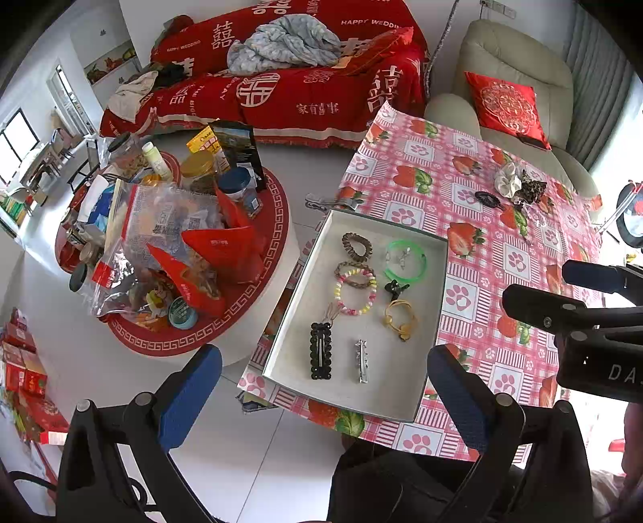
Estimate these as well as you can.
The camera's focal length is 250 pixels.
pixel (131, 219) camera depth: 0.532 metres.
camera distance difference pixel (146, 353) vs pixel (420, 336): 0.207 metres.
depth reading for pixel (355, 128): 1.083 metres.
